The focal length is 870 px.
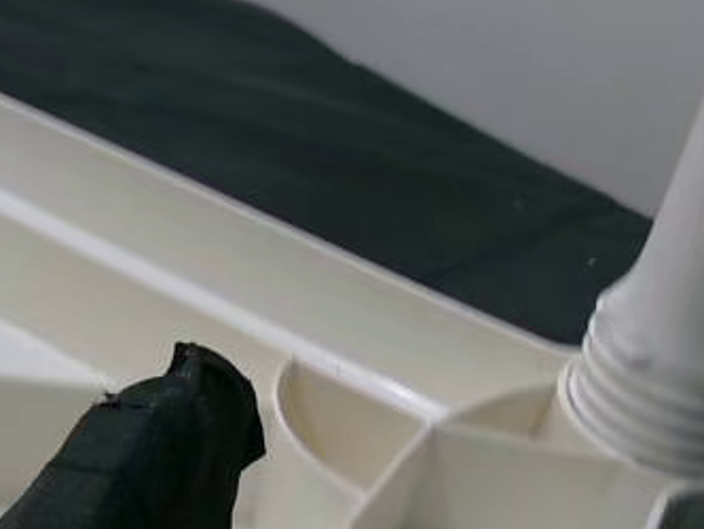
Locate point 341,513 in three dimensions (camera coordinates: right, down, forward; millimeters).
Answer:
(-2, 55, 193)

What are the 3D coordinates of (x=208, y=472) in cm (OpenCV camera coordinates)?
(-1.5, 2.2, 9.2)

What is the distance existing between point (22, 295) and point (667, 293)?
18.3 cm

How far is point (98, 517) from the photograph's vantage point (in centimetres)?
6.9

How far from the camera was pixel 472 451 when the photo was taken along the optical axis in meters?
0.205

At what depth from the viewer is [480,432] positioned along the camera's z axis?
0.207 meters

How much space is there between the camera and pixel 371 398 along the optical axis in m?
0.214

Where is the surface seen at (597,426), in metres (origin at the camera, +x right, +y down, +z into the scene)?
(0.064, 0.043, 0.220)

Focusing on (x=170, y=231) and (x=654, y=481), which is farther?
(x=170, y=231)

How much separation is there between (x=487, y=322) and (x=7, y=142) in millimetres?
171

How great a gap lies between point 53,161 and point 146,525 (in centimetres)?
24.0

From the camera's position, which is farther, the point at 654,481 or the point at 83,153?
the point at 83,153

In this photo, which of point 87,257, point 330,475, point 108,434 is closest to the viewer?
point 108,434

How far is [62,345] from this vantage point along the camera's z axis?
262 mm

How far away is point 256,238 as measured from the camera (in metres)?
0.269

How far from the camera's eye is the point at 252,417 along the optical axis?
0.106m

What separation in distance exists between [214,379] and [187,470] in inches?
0.51

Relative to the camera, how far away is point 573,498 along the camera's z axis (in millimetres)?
208

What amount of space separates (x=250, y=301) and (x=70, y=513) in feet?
0.665

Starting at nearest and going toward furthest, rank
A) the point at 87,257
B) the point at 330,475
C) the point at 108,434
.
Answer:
1. the point at 108,434
2. the point at 330,475
3. the point at 87,257

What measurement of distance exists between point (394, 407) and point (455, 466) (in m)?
0.021

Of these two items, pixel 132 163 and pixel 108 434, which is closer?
pixel 108 434

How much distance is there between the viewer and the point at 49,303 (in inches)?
10.30
